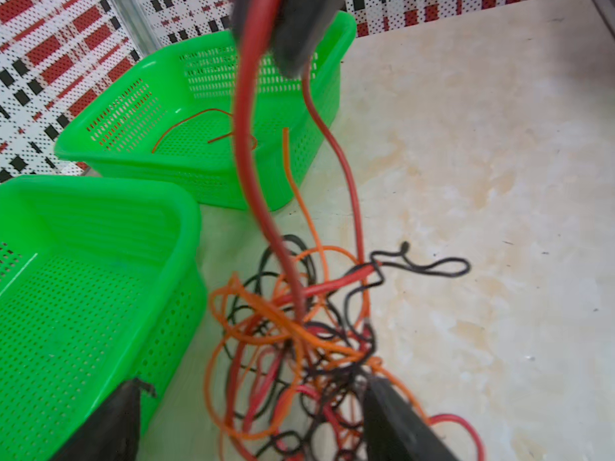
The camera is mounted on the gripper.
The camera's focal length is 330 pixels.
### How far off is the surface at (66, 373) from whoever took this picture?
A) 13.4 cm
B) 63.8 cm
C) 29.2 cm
C

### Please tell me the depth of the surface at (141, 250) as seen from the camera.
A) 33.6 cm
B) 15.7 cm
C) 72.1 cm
A

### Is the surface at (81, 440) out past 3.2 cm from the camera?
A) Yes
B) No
A

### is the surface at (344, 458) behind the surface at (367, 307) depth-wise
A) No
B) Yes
A

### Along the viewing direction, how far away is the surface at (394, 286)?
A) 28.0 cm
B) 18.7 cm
A

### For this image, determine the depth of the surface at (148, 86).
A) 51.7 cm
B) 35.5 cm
A

